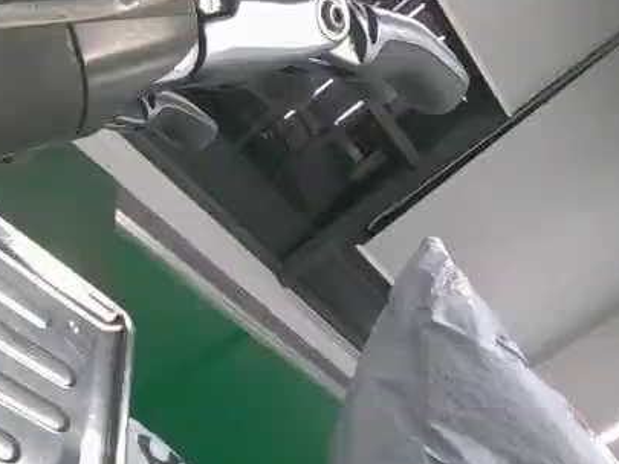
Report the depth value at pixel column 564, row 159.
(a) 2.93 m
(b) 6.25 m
a
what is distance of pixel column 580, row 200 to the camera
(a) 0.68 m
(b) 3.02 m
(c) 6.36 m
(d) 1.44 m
b
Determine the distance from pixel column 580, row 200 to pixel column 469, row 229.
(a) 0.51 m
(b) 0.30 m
a
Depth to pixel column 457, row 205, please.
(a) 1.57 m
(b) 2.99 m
b
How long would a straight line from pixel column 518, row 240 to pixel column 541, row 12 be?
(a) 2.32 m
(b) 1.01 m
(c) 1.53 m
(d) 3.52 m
b
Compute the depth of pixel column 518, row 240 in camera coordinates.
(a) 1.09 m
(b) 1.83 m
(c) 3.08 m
c
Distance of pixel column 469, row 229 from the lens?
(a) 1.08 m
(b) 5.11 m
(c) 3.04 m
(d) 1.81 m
c
